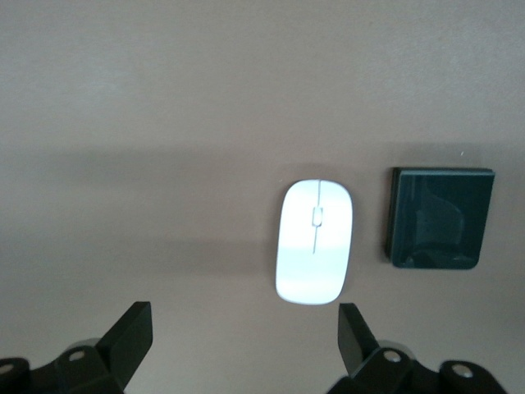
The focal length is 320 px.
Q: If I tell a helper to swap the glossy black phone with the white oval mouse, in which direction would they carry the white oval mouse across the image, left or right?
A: right
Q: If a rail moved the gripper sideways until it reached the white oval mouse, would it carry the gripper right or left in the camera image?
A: right
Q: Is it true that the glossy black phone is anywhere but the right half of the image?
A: no
